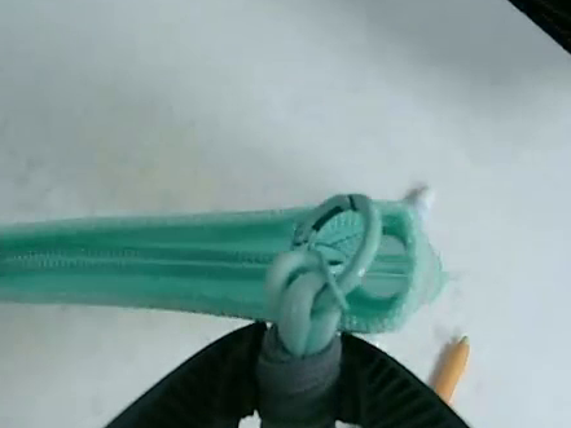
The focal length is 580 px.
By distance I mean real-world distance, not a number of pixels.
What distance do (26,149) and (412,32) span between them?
0.270m

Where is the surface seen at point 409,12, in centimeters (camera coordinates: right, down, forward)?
(9.1, -14.7, 43.3)

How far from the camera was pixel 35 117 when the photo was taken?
343 millimetres

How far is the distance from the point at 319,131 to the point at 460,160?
0.105m

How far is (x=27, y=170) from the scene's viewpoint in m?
0.334

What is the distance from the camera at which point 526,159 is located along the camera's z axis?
427 mm

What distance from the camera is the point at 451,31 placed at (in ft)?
1.433

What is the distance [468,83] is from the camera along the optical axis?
0.427 metres

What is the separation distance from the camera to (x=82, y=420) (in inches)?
11.90

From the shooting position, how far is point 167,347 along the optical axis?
32.2 centimetres

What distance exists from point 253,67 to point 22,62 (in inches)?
5.31

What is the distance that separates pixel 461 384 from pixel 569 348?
0.312 feet

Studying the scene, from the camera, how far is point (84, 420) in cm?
30.3

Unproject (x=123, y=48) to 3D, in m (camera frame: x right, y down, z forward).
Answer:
(-0.098, -0.100, 0.369)

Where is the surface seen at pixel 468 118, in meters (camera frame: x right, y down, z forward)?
(0.131, -0.069, 0.419)

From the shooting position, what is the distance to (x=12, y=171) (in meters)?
0.331

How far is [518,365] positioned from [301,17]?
0.293 meters

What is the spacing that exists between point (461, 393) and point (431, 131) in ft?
0.611
